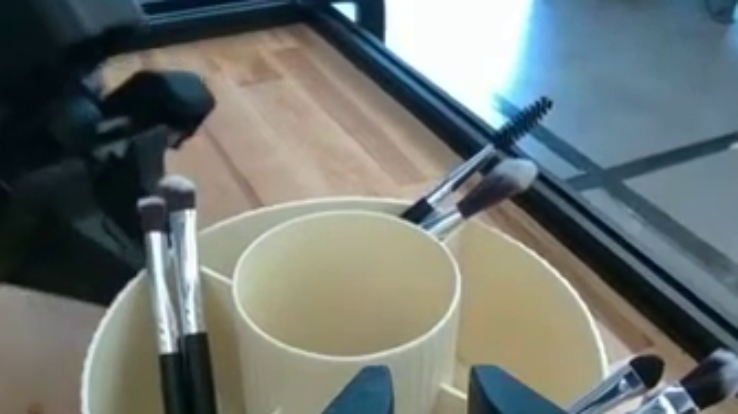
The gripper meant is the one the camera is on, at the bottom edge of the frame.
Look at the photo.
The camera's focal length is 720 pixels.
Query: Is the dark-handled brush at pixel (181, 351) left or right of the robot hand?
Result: left
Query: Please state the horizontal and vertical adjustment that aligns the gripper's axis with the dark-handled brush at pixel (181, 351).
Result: left: 7.2 centimetres, down: 4.4 centimetres
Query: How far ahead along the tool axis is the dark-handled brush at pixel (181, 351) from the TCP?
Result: 10.7 centimetres
